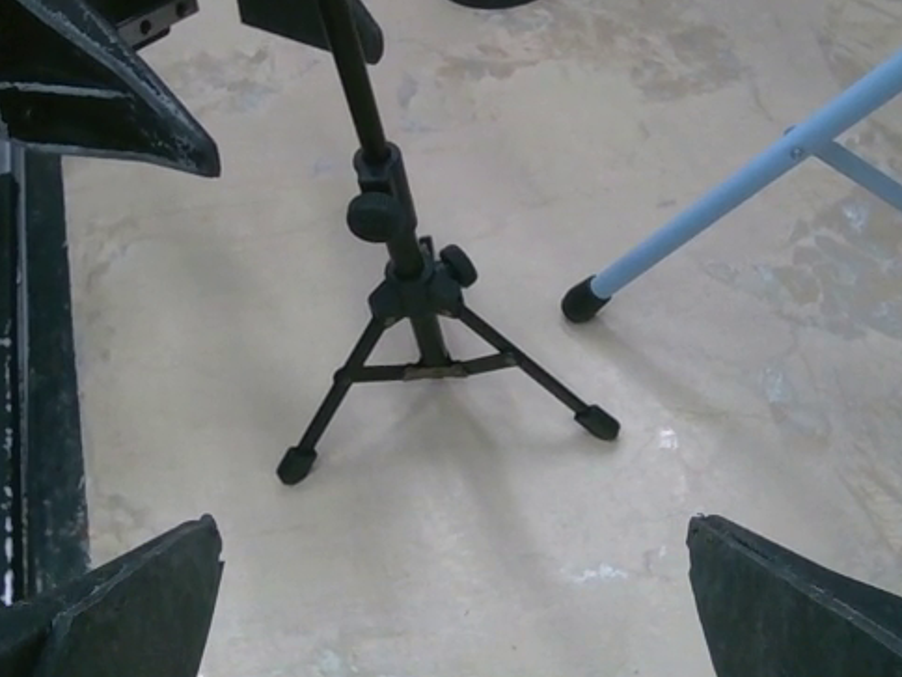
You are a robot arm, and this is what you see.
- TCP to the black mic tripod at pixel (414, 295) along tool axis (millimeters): 201
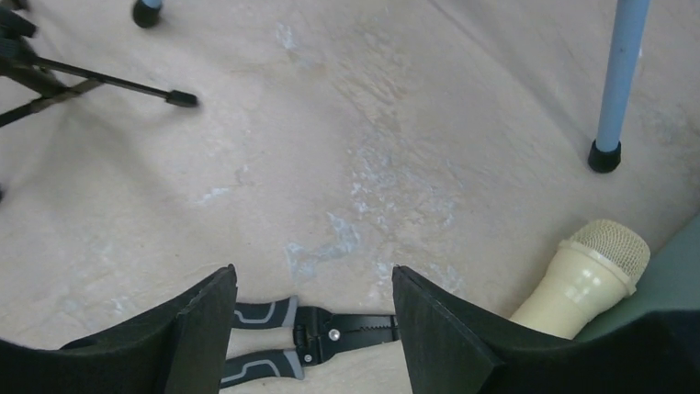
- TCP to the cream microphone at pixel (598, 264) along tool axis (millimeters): 62
